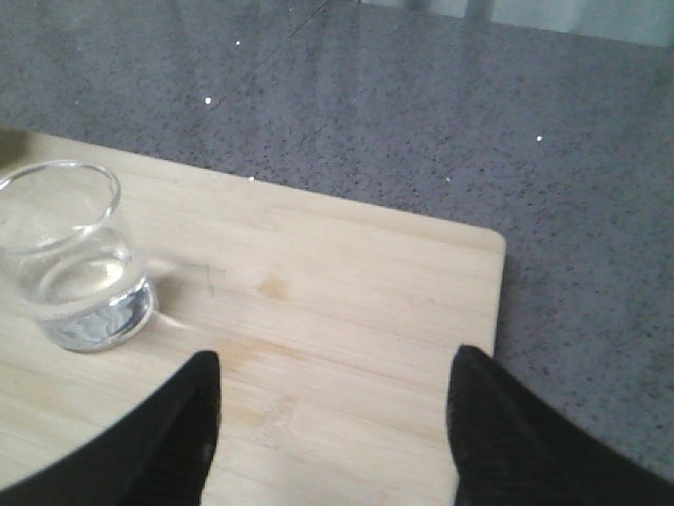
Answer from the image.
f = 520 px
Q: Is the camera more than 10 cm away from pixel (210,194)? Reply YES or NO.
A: YES
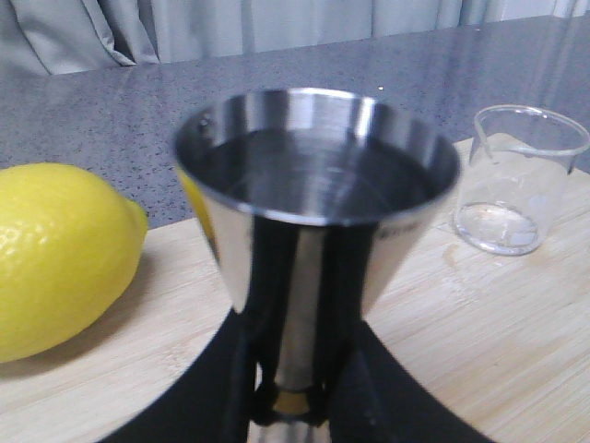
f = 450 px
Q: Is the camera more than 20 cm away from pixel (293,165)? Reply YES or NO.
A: NO
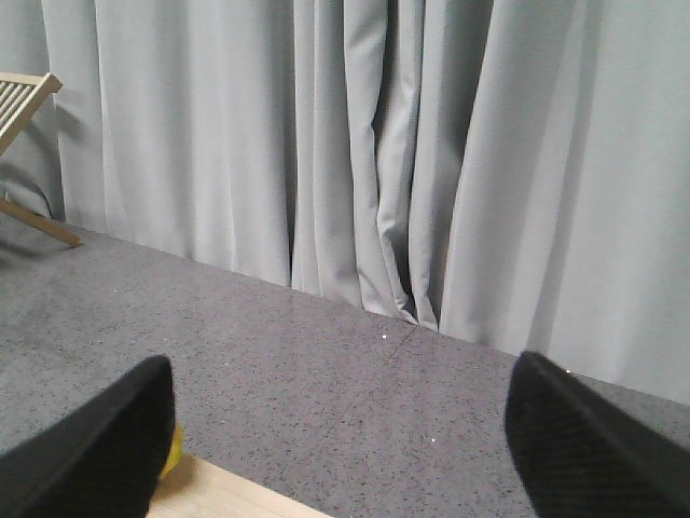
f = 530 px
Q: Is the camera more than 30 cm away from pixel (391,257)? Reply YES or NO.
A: YES
